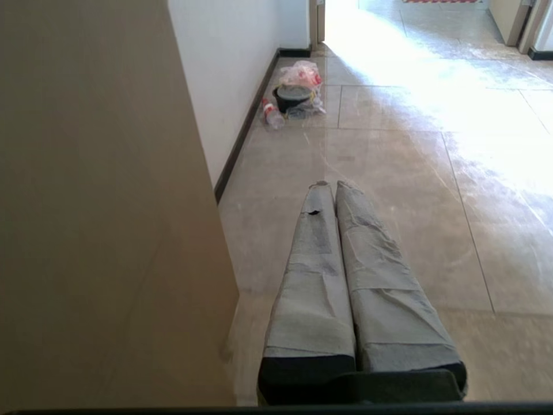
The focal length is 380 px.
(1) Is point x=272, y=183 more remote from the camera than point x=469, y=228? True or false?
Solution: true
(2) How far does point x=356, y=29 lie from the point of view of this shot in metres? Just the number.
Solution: 2.4
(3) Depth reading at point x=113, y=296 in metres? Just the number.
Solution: 0.3
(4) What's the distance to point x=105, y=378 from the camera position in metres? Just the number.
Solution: 0.3
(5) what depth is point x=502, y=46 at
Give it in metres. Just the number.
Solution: 2.0
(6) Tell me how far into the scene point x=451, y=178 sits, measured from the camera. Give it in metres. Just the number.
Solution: 1.2
